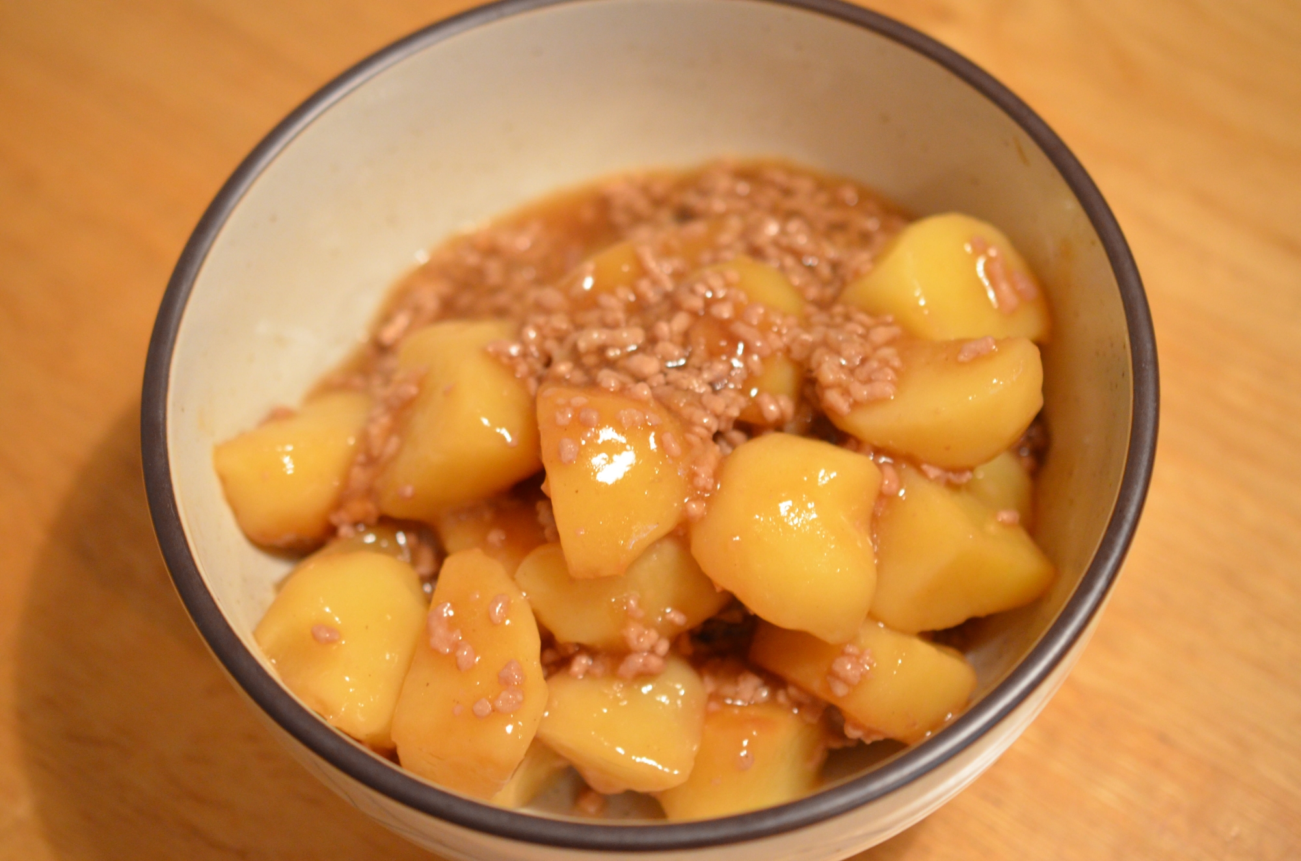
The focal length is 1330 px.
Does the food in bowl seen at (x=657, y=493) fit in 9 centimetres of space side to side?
No
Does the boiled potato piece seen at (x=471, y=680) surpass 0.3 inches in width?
Yes
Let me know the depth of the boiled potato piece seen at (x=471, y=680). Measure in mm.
181 millimetres
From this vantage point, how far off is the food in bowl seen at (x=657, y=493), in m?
0.185 metres
